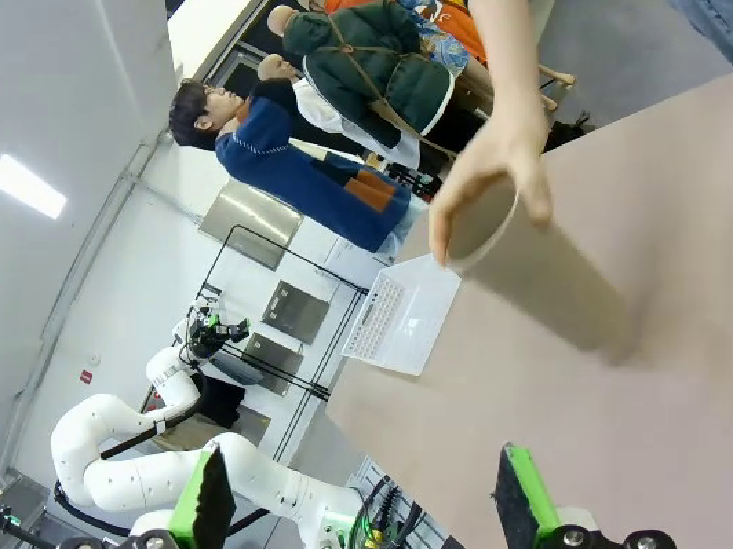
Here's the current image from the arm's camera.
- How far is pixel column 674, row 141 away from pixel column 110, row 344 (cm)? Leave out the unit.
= 433.5
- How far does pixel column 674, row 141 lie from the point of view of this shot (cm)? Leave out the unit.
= 50.1
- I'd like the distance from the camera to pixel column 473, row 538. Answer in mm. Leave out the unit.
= 489
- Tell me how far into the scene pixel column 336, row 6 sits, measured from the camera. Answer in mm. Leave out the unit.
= 2186
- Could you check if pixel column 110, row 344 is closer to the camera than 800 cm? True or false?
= true
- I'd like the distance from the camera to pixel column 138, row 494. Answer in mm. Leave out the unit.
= 892
